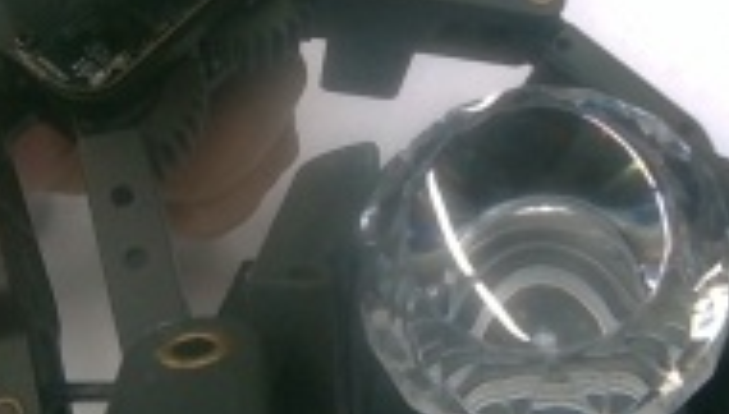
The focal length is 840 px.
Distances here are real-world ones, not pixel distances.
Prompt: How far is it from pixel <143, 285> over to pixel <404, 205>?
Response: 66 mm or so.

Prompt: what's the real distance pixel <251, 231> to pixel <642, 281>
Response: I get 209 mm.

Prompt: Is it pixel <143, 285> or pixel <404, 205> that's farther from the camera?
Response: Pixel <143, 285>, I'd say.

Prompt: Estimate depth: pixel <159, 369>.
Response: Pixel <159, 369> sits about 67 mm away.

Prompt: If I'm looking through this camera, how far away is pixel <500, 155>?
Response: 78 mm or so.

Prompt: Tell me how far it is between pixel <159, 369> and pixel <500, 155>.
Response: ~35 mm

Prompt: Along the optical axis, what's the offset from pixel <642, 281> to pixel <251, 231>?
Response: Around 200 mm deeper.

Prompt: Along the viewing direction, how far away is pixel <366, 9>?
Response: Depth: 151 mm.

